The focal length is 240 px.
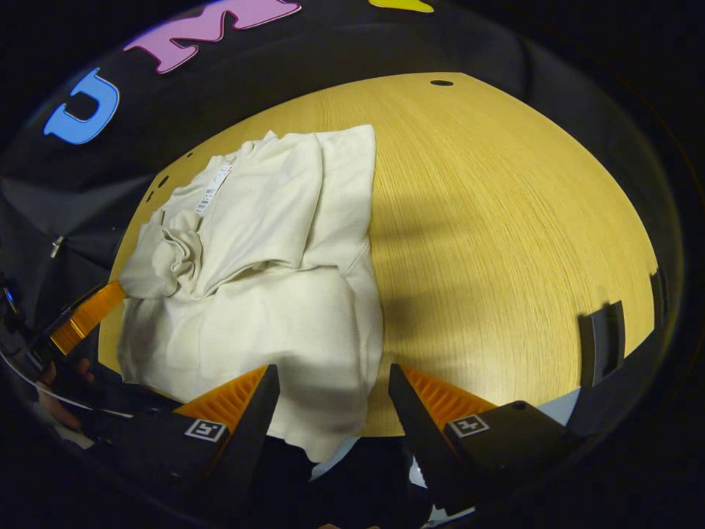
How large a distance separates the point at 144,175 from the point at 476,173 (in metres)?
0.983

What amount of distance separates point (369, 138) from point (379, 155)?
1.38 inches

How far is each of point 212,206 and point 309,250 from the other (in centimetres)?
24.1

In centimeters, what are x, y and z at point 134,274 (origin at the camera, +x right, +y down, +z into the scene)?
(-37.5, 1.7, 27.6)

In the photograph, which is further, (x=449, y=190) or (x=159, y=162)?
(x=159, y=162)

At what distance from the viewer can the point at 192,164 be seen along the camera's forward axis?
48.0 cm

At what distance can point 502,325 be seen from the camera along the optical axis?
0.155m

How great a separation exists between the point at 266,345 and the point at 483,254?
8.18 inches

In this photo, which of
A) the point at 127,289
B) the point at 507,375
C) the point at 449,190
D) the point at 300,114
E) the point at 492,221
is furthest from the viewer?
the point at 300,114

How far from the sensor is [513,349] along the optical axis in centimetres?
14.3

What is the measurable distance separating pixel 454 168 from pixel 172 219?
396 millimetres

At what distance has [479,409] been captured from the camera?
0.079m

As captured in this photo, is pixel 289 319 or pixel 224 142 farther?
pixel 224 142

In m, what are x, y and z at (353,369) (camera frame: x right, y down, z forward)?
(0.003, 0.088, 0.159)

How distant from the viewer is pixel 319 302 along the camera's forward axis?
0.186 m

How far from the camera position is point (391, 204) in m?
0.234

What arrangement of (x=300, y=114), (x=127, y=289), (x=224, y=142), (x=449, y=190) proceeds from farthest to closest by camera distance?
(x=224, y=142)
(x=300, y=114)
(x=127, y=289)
(x=449, y=190)

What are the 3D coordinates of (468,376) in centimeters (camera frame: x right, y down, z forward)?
(9.3, 9.5, 14.6)

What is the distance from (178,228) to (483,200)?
15.39 inches

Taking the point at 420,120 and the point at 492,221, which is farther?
the point at 420,120

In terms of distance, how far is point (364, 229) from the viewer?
20.6cm

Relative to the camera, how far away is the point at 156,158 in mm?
502

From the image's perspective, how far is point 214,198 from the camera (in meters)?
0.338
